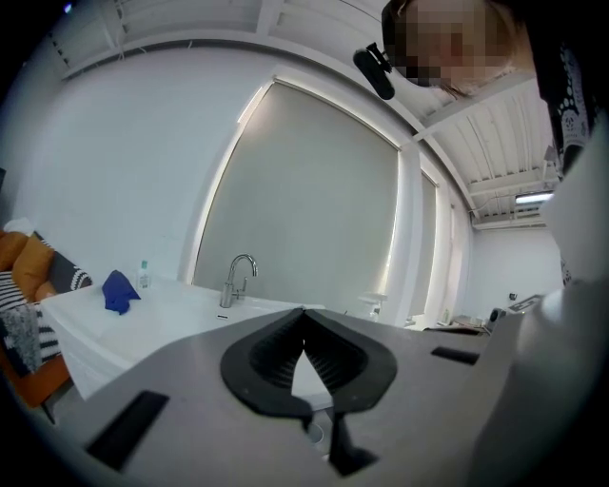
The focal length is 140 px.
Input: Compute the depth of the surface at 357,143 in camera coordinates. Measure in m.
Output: 1.210
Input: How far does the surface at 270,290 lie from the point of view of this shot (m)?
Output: 0.886
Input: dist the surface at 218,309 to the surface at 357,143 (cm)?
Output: 169.7
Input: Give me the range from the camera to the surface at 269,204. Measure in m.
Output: 0.903
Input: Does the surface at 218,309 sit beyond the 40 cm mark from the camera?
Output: yes
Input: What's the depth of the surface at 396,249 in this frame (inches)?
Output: 51.7
